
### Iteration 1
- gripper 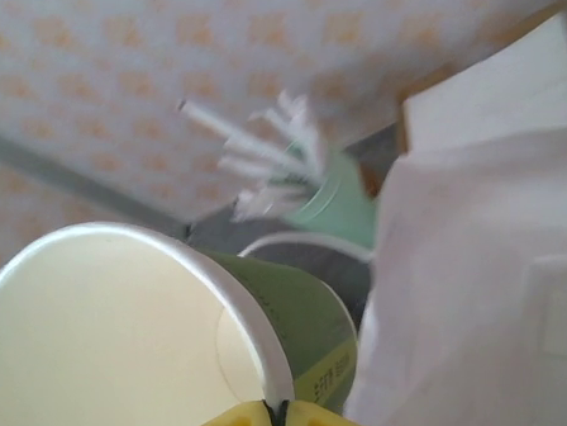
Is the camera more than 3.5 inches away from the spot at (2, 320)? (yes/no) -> Yes.
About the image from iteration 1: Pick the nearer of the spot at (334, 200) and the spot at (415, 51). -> spot at (334, 200)

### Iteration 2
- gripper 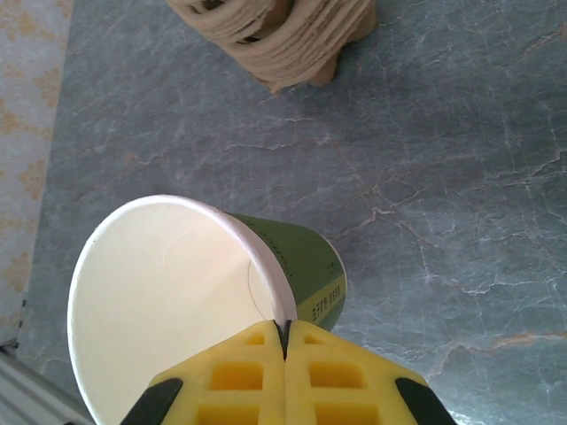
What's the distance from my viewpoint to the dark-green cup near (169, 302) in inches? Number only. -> 6.0
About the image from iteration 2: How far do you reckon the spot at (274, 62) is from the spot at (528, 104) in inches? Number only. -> 5.8
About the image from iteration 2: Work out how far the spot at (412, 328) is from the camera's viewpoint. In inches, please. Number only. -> 8.5

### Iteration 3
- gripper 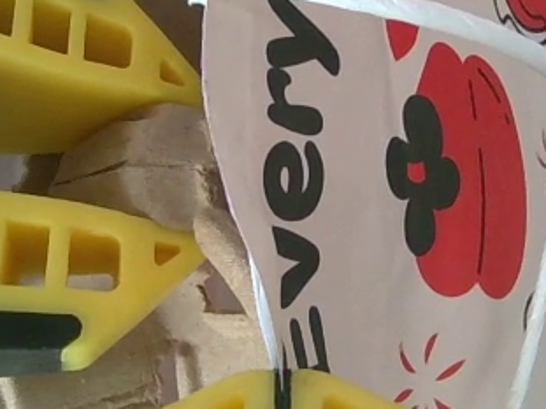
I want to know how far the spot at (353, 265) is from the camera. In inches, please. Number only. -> 4.5
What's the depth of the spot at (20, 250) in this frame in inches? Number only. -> 4.7
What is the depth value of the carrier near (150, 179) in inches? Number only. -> 5.0

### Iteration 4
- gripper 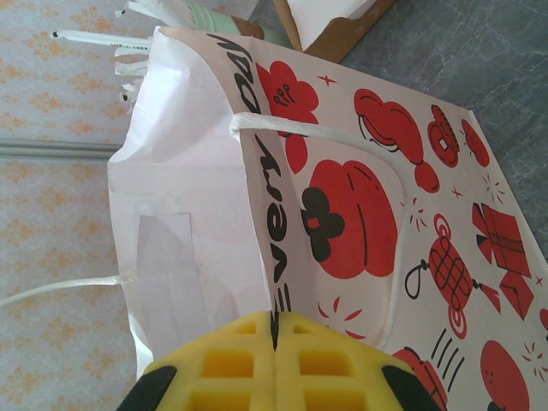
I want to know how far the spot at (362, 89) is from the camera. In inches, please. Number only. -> 6.9
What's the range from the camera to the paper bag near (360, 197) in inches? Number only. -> 5.8
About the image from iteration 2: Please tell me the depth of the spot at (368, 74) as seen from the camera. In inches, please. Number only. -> 9.7
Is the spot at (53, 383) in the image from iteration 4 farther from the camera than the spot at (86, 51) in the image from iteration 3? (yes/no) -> Yes.

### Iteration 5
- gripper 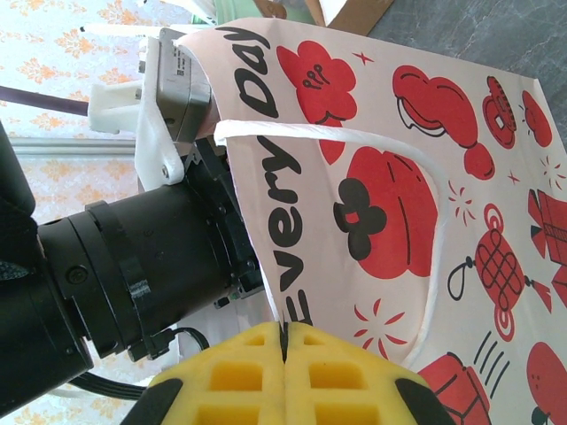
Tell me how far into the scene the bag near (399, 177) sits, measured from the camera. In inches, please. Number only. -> 5.8
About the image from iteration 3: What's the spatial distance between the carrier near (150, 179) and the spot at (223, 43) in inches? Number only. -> 1.6
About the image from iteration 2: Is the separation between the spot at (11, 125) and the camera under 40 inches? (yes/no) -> Yes.
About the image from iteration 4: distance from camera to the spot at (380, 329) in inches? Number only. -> 5.4
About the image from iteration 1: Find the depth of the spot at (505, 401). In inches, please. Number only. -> 16.4
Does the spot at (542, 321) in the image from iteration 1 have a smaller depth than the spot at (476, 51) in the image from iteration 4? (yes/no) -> No.
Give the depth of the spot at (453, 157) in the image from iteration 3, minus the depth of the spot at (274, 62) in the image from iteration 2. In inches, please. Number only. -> -2.3
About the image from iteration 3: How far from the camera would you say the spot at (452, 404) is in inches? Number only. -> 5.3
